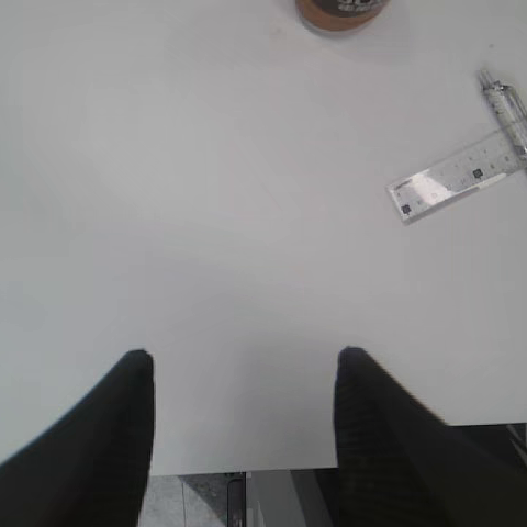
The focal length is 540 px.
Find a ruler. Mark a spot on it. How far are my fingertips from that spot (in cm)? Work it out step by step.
Where the fingertips would meet: at (245, 388), depth ≈ 12.0 cm
Ruler: at (469, 170), depth ≈ 35.2 cm
Ahead = object depth - fingertip depth = 35.2 - 12.0 = 23.2 cm
Right of the fingertips ≈ 14.9 cm
Down from the fingertips ≈ -8.1 cm
Distance = sqrt(ahead^2 + right^2 + down^2) = sqrt(23.2^2 + 14.9^2 + (-8.1)^2) = 28.7 cm
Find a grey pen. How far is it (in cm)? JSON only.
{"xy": [511, 112], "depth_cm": 34.7}
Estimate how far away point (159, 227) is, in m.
0.351
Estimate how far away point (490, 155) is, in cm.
35.1
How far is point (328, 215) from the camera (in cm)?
35.4
